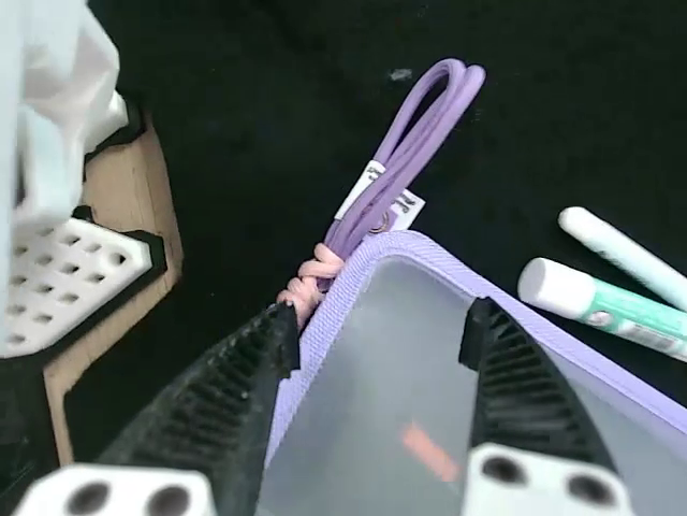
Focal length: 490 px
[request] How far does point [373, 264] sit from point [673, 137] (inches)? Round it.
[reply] approx. 6in
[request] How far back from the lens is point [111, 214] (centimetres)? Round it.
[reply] approx. 20cm
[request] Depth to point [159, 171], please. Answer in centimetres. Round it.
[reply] approx. 20cm
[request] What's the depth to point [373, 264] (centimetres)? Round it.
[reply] approx. 19cm
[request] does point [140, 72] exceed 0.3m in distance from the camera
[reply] no
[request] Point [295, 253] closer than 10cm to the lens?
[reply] no
